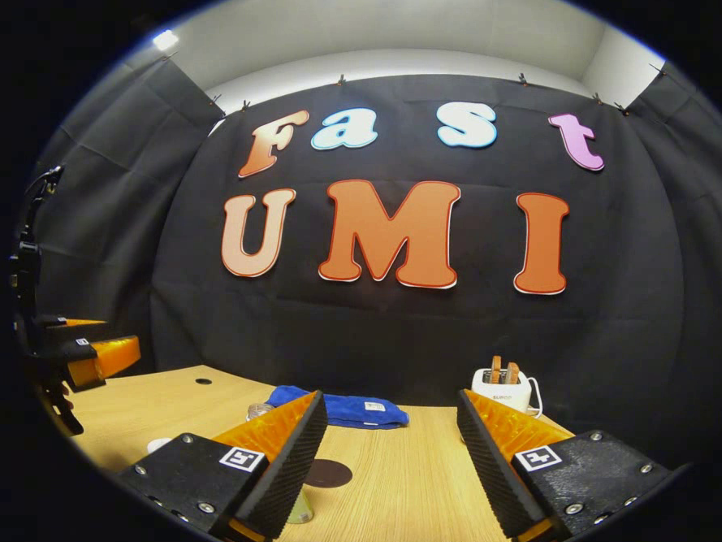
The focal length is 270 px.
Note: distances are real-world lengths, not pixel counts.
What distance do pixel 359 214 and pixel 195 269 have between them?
1.990ft

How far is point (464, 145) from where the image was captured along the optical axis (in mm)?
632

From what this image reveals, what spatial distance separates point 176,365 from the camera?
0.693 meters

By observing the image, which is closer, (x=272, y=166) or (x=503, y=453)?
(x=503, y=453)

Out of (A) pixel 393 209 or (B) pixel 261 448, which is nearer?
(B) pixel 261 448

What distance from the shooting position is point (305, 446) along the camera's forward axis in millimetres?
94

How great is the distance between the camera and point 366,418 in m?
0.516

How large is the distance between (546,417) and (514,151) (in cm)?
87.1

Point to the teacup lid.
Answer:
(158,444)

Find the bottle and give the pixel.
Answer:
[260,409]

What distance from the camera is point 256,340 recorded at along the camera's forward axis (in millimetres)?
707

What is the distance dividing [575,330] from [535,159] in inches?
21.85

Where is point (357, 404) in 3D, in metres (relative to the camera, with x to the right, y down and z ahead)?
(-0.016, 0.369, 0.567)

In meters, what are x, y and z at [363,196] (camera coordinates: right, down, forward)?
(0.003, -0.225, 0.670)

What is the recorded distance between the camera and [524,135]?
587mm

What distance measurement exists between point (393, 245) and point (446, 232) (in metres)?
0.134

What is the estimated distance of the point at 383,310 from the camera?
24.64 inches

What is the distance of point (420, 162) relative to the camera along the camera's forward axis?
2.145 ft

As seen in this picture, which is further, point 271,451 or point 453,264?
point 453,264

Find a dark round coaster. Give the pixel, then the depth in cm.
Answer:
[327,473], 31.4 cm
